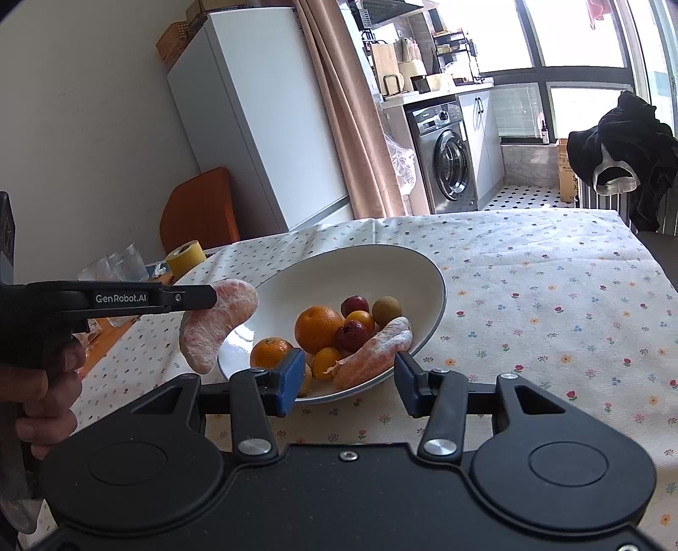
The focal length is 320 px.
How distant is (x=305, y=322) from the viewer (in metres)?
0.252

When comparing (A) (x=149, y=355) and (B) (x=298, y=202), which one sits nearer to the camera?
(A) (x=149, y=355)

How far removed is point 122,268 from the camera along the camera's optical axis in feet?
1.999

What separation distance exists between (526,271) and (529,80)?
2533 mm

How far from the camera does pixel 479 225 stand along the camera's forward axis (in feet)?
1.296

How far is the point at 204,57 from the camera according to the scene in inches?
32.42

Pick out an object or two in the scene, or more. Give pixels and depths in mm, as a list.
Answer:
- flower-print cloth (551, 296): 239 mm

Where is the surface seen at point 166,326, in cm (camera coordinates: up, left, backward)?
(-6.8, 26.7, -40.9)

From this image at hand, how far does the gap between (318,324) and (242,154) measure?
961mm

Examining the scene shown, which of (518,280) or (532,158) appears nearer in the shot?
(518,280)

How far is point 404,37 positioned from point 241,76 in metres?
2.042

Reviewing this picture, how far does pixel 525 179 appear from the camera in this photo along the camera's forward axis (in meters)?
2.302

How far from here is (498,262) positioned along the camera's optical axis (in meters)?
0.310

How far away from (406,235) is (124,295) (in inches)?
14.27

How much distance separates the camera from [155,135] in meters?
1.114

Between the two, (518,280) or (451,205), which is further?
(451,205)

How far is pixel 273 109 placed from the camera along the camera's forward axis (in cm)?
95.5

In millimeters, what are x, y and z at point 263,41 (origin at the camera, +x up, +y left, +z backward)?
(843, 298, -856)
